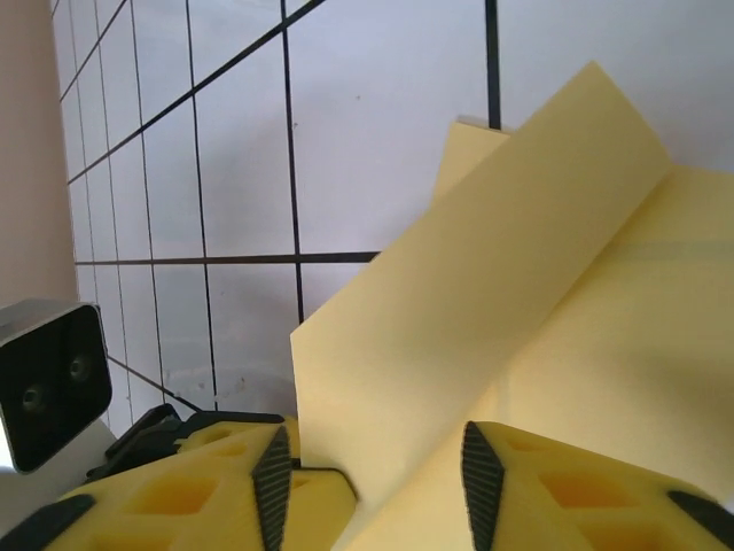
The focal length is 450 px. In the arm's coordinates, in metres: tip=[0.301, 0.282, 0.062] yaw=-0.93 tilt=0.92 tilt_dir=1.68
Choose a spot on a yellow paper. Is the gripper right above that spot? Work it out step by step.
Yellow paper: pixel (398, 355)
Going straight down, the gripper lands at: (512, 394)
Error right in the image: about -0.016 m
Error up in the image: about 0.014 m
Image right, in the arm's axes = (cos(yaw), sin(yaw)) = (cos(-0.93), sin(-0.93)) = (0.598, -0.802)
Image up, in the arm's axes = (-sin(yaw), cos(yaw)) = (0.802, 0.598)
Move = error right * image right + error up * image up = -0.016 * (0.598, -0.802) + 0.014 * (0.802, 0.598) = (0.002, 0.021) m
Target = tip + move = (0.301, 0.282) + (0.002, 0.021) = (0.303, 0.303) m
Length of the move = sqrt(0.002^2 + 0.021^2) = 0.021 m
Lined up (within 0.02 m)? 0.021 >= 0.02, so no
